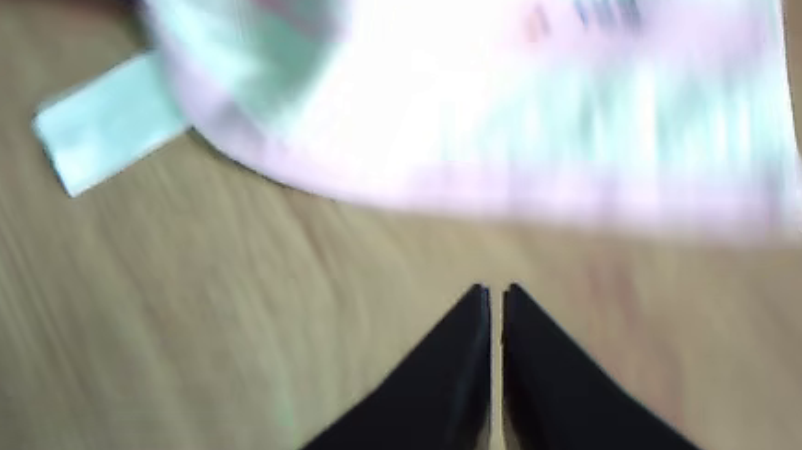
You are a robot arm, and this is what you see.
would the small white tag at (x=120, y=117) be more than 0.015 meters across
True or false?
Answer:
True.
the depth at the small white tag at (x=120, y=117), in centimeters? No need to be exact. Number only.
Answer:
24
